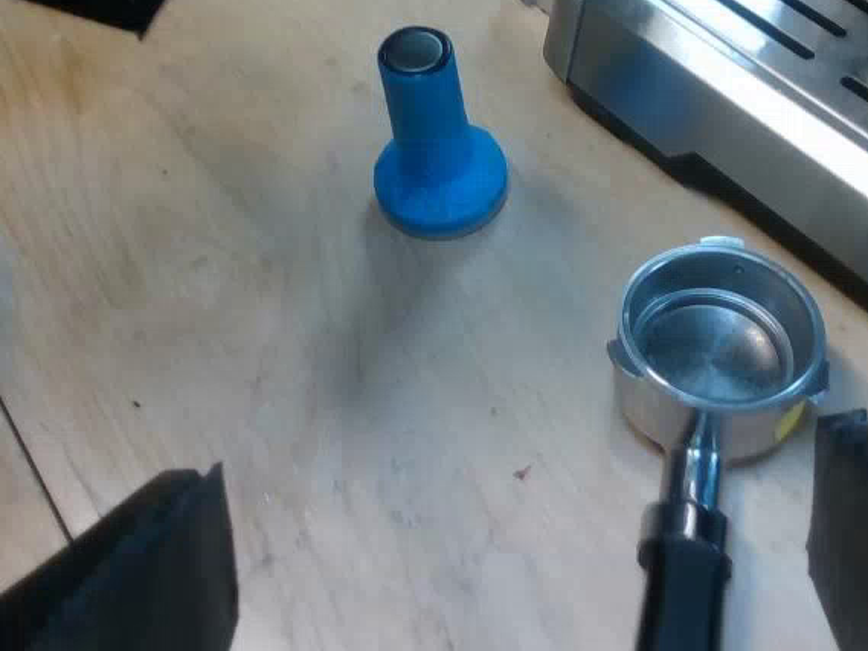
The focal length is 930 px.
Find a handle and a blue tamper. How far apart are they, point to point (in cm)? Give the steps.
Handle: at (690, 570), depth ≈ 24.8 cm
Blue tamper: at (438, 177), depth ≈ 33.5 cm
Difference across the image ≈ 13.7 cm
Depth difference = 33.5 − 24.8 = 8.7 cm
Distance = √(difference across the image² + depth difference²) = √(13.7² + 8.7²) = 16.2 cm
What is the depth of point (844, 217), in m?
0.287
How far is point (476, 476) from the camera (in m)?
0.295
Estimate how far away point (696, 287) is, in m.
0.297
